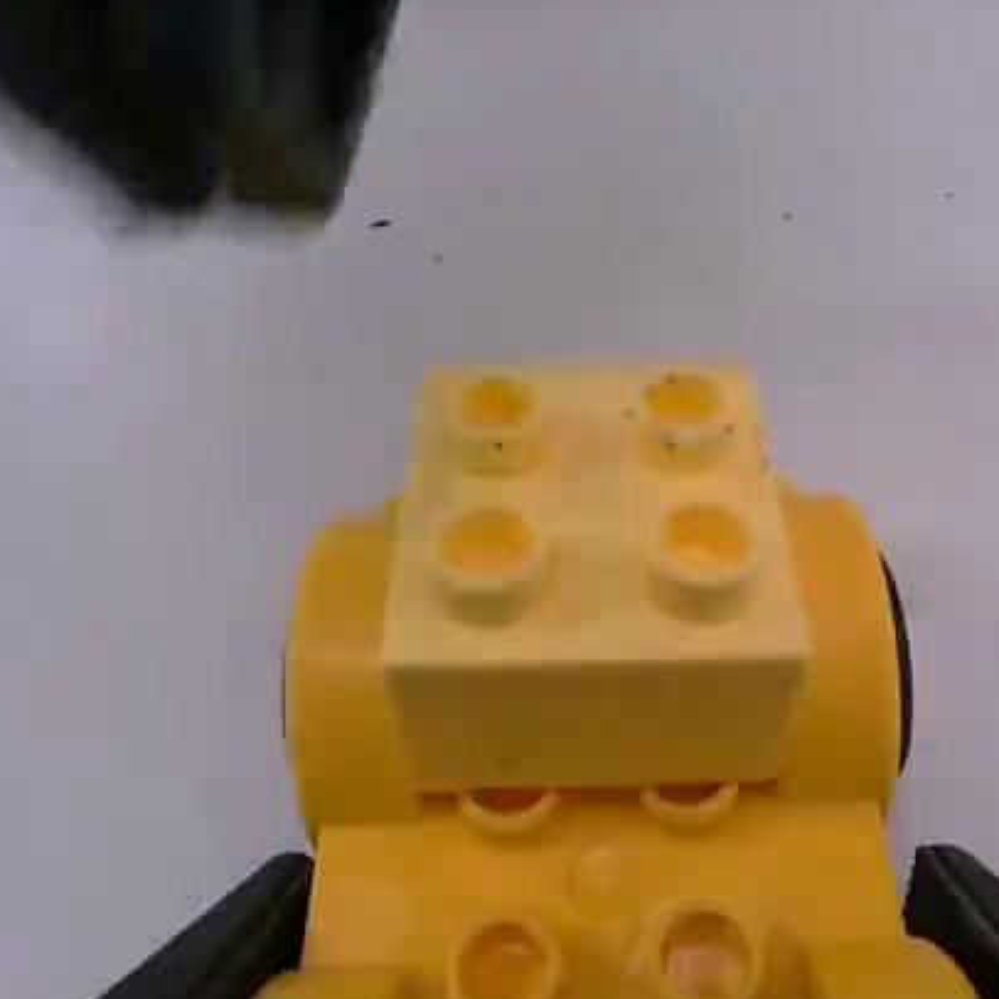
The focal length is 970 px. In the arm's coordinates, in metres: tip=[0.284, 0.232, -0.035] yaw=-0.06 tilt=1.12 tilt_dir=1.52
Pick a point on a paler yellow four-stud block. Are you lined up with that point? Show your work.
Paler yellow four-stud block: at (591, 618)
Where the gripper would land if lowered vertically: (630, 906)
Gap right in the image ≈ -0.003 m
Gap up in the image ≈ 0.012 m
Image right, in the arm's axes = (cos(yaw), sin(yaw)) = (cos(-0.06), sin(-0.06)) = (0.998, -0.060)
Image up, in the arm's axes = (-sin(yaw), cos(yaw)) = (0.060, 0.998)
Move = gap right · image right + gap up · image up = -0.003 · (0.998, -0.060) + 0.012 · (0.060, 0.998) = (-0.002, 0.012) m
Goal = tip + move = (0.284, 0.232) + (-0.002, 0.012) = (0.282, 0.244) m
Length of the move = √((-0.002)² + 0.012²) = 0.012 m
Lined up (within 0.02 m)? 0.012 < 0.02, so yes
